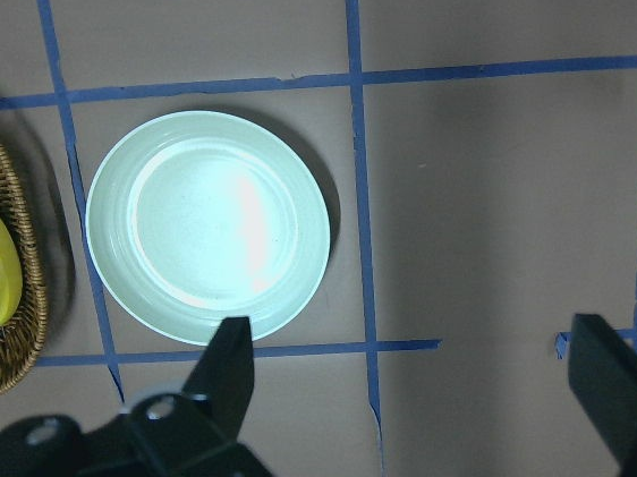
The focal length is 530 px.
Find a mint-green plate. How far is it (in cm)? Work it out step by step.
Pixel: (207, 224)
Endpoints: (88, 239), (327, 213)
Size in the image = sqrt((327 - 88)^2 + (239 - 213)^2) = 240 px
Physical size: about 19.6 cm
Depth = focal length * physical size / size in the image = 530 * 19.6 / 240 = 43.3 cm
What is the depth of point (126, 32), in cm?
41.5
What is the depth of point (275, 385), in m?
0.492
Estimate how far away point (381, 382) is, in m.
0.490
